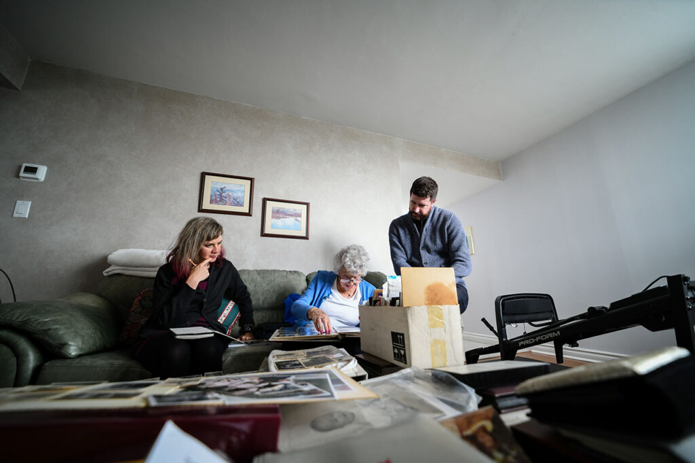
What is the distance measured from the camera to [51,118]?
79.2 inches

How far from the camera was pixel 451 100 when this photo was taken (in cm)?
257

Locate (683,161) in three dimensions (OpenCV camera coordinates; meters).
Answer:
(2.68, -0.56, 2.18)

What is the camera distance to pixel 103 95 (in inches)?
85.7

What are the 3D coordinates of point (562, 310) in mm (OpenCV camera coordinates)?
(2253, 829, 2867)

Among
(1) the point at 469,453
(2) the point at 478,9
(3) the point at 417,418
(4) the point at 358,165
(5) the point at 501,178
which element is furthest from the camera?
(5) the point at 501,178

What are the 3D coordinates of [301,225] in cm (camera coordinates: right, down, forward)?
(-43, -5, 250)

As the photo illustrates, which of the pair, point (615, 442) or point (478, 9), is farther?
point (478, 9)

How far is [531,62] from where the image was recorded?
2150 millimetres

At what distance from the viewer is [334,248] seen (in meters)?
2.60

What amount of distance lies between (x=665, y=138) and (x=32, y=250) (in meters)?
4.84

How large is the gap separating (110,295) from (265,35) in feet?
6.44

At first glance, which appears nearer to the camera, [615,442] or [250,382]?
[615,442]

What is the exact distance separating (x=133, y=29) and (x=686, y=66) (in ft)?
13.8

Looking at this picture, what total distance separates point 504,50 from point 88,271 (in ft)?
11.1

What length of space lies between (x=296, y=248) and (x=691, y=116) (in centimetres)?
336

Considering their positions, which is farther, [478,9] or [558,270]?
[558,270]

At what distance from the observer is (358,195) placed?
2.81 m

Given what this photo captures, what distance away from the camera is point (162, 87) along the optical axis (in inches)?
92.3

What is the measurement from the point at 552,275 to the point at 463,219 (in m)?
1.57

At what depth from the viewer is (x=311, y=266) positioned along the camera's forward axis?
2469 mm

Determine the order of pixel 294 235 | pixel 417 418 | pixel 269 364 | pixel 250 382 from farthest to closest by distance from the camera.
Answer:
pixel 294 235, pixel 269 364, pixel 250 382, pixel 417 418

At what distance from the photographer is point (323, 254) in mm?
2541
